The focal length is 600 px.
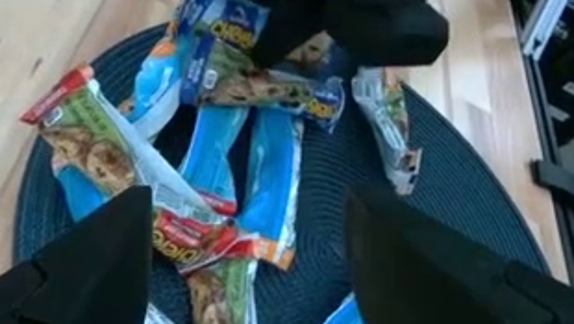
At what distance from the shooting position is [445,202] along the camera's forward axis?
0.467m

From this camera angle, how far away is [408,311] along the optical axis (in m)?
0.087

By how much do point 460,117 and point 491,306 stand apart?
1.606 feet

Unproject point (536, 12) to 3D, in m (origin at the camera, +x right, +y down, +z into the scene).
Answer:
(0.265, -0.163, 0.679)

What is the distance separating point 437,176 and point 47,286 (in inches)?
17.13

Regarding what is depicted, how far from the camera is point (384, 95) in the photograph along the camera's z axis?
46.3cm

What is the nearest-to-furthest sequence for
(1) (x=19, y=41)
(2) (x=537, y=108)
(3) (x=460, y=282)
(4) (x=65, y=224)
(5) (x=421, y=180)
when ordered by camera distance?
(3) (x=460, y=282), (4) (x=65, y=224), (1) (x=19, y=41), (5) (x=421, y=180), (2) (x=537, y=108)

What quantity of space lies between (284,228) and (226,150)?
0.194ft

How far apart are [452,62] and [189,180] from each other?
34.4cm

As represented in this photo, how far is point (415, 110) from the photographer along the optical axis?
512 mm

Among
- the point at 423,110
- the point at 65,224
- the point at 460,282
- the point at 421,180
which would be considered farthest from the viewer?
the point at 423,110

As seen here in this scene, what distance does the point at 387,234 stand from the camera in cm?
9.0

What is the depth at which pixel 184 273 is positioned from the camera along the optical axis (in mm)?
319

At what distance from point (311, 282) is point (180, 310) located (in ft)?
0.284

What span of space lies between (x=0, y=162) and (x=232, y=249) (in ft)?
0.431

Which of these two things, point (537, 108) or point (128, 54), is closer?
point (128, 54)

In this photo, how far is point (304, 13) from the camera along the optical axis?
0.349 metres

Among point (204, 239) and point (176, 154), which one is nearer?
point (204, 239)

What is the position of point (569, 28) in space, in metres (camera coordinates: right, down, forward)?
(0.334, -0.162, 0.760)

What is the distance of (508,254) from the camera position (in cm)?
47.2

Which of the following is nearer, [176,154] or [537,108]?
[176,154]

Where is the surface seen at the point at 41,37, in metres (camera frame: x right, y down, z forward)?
(-0.154, -0.078, 0.355)

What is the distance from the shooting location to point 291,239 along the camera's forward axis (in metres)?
0.354
